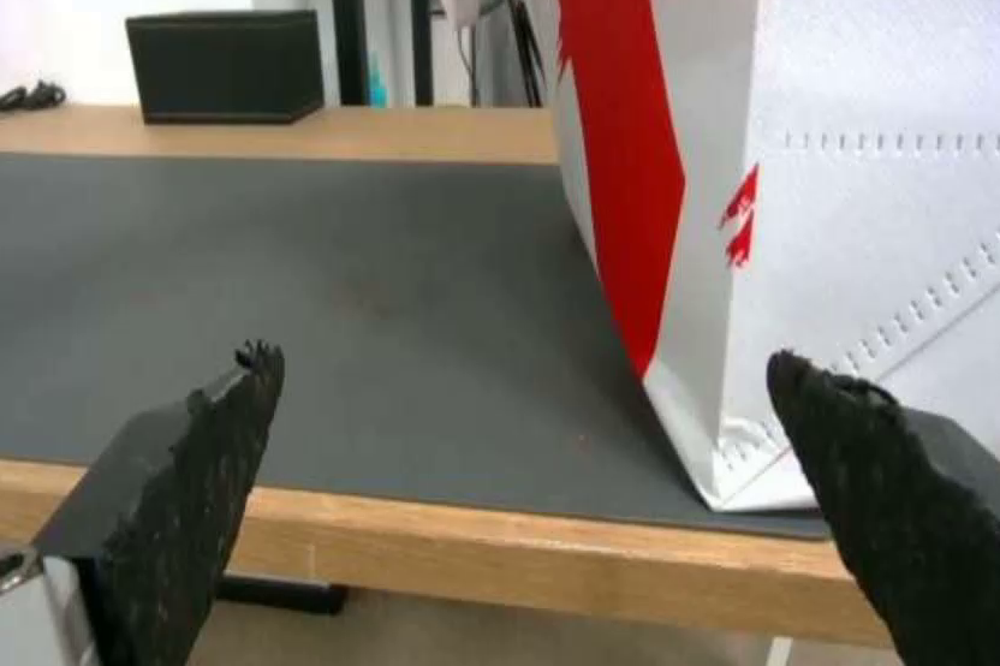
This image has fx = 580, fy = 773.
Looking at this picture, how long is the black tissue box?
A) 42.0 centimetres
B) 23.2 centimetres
B)

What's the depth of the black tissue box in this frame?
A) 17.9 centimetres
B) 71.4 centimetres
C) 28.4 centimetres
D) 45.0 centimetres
B)

